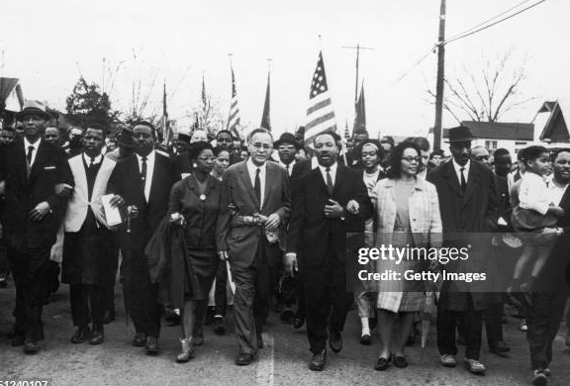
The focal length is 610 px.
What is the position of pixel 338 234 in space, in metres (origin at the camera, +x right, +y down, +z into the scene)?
(0.51, 0.39, 5.75)

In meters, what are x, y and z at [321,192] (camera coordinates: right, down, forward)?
(0.34, 0.00, 5.79)

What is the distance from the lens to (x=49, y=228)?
603 centimetres

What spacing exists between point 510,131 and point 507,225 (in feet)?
233

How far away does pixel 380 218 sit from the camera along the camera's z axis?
5.79 meters

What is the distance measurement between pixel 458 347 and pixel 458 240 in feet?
4.58

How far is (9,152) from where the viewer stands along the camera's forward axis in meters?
6.02

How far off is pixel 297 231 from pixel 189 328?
1.38 meters

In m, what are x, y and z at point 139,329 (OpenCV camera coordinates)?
(-1.46, 1.36, 6.14)

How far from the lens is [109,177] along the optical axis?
6.48 m

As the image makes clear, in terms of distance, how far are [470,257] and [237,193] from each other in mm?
2316

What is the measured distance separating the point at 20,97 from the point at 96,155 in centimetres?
5631

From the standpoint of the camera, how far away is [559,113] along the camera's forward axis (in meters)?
42.0

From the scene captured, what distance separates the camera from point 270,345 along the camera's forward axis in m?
6.30

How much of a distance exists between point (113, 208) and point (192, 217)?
80cm

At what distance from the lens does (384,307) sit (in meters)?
5.63

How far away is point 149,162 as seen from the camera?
20.4ft

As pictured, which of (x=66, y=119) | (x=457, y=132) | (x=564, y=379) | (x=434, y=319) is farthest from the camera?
(x=66, y=119)

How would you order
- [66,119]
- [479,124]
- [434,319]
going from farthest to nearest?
[479,124], [66,119], [434,319]

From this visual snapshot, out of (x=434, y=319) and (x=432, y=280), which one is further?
(x=434, y=319)

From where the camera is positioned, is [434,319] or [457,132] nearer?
[457,132]

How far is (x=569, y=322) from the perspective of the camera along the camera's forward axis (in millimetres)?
6417

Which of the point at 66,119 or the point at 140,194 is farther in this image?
the point at 66,119
